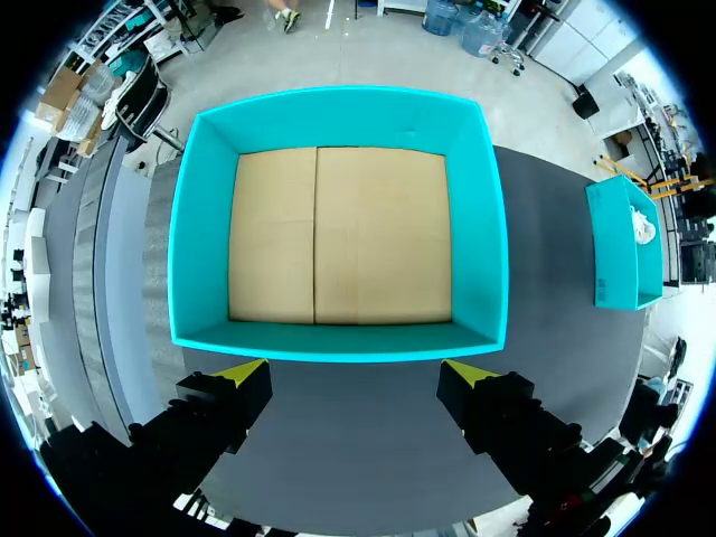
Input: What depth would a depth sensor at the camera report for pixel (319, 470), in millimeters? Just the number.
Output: 346
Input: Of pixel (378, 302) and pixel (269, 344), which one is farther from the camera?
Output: pixel (378, 302)
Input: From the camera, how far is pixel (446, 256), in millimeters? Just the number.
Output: 347
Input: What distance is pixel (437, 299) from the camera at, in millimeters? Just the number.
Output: 345
